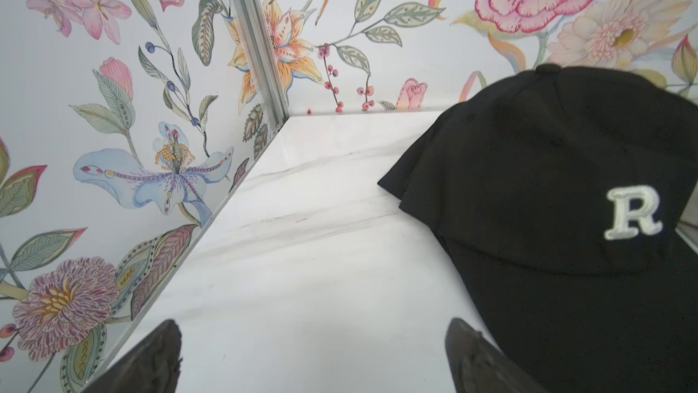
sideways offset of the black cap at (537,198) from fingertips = right: 6.1 in
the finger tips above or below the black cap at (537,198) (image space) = below
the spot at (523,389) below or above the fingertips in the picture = below
